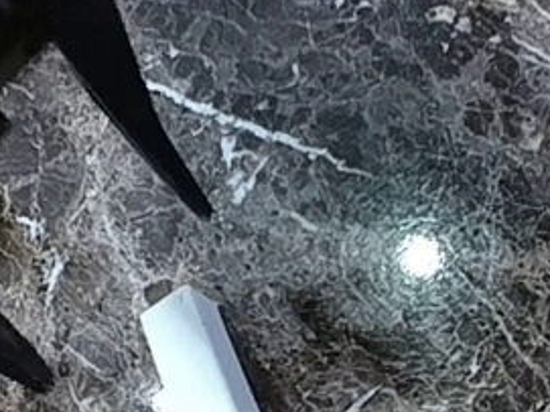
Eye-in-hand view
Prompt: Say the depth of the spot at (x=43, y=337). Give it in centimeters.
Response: 36.5 cm

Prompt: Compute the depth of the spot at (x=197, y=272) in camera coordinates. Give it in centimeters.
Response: 33.5 cm

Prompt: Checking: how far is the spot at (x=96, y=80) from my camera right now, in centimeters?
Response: 19.2 cm

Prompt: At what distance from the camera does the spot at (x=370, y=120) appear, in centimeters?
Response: 33.0 cm

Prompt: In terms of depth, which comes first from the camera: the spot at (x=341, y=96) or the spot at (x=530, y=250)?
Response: the spot at (x=530, y=250)

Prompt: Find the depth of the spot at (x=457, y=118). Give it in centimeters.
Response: 30.9 cm

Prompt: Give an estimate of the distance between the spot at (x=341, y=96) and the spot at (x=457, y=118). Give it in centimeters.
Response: 6.4 cm

